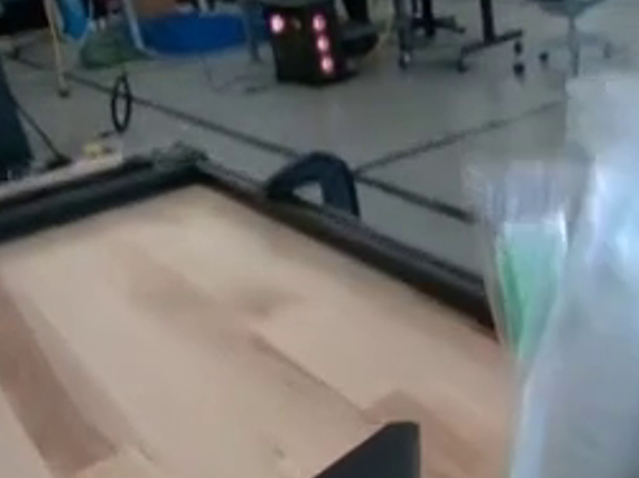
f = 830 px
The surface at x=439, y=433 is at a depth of 37 cm.
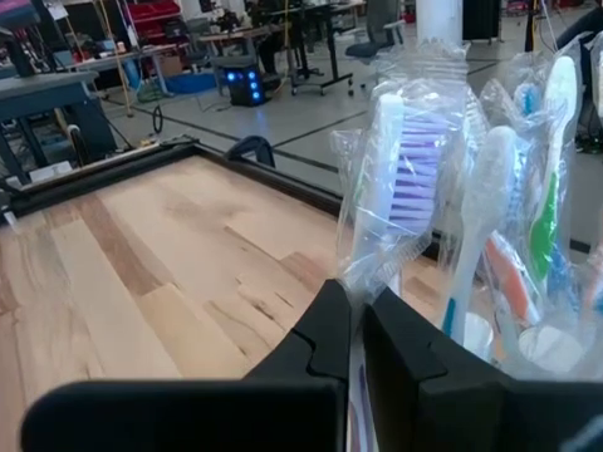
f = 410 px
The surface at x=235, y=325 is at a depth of 33 cm.
